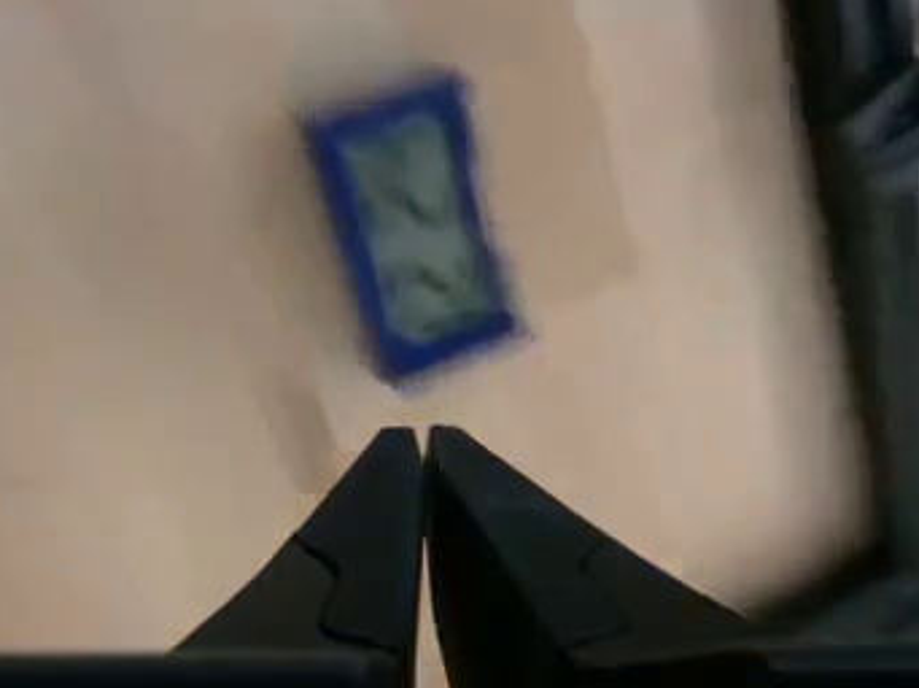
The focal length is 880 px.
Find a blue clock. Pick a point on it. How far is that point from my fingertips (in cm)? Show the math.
Where the fingertips would meet: at (439, 474), depth ≈ 10.9 cm
Blue clock: at (392, 147), depth ≈ 18.5 cm
Forward = object depth − fingertip depth = 18.5 − 10.9 = 7.6 cm
Right of the fingertips ≈ -0.3 cm
Down from the fingertips ≈ -5.5 cm
Total distance = √(forward² + right² + down²) = √(7.6² + (-0.3)² + (-5.5)²) = 9.4 cm
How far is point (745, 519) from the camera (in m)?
0.258
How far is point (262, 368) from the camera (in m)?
0.204
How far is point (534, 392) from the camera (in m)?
0.226
